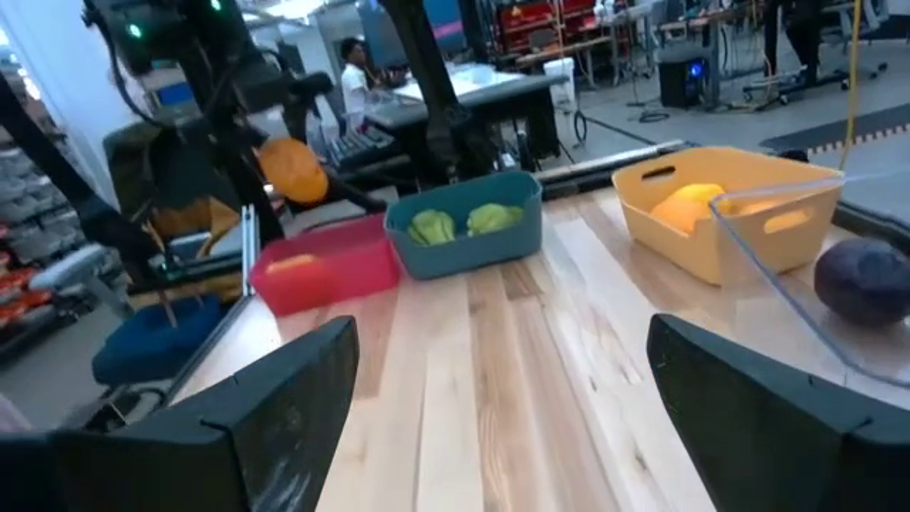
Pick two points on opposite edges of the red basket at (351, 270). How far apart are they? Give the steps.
Physical span ≈ 17.7 cm
Edge pixels: (253, 285), (392, 249)
Span in the image = √((392 − 253)² + (285 − 249)²) = 144 px
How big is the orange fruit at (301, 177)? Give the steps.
Physical span ≈ 9.2 cm
Edge pixels: (267, 143), (322, 198)
Span in the image = √((322 − 267)² + (198 − 143)²) = 78 px
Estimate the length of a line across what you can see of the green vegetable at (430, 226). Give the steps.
Physical span ≈ 6.1 cm
Edge pixels: (410, 226), (454, 226)
Span in the image = 454 − 410 = 44 px
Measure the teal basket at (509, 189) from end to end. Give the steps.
Physical span ≈ 18.7 cm
Edge pixels: (392, 244), (541, 207)
Span in the image = √((541 − 392)² + (244 − 207)²) = 154 px
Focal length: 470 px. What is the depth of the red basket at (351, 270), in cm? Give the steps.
Distance = focal length × physical span / span in the image = 470 × 17.7 / 144 = 57.8 cm
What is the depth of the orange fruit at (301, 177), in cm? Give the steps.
Distance = focal length × physical span / span in the image = 470 × 9.2 / 78 = 55.4 cm
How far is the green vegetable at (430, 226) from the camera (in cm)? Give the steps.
Distance = focal length × physical span / span in the image = 470 × 6.1 / 44 = 65.2 cm
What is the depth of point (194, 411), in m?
0.06
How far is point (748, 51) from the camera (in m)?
4.59
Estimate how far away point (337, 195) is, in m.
0.74
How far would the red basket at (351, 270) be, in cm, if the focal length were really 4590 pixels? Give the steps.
Distance = focal length × physical span / span in the image = 4590 × 17.7 / 144 = 564.2 cm
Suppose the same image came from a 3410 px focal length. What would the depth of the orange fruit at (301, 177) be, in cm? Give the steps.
Distance = focal length × physical span / span in the image = 3410 × 9.2 / 78 = 402.2 cm
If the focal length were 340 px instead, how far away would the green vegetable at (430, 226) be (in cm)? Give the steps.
Distance = focal length × physical span / span in the image = 340 × 6.1 / 44 = 47.1 cm
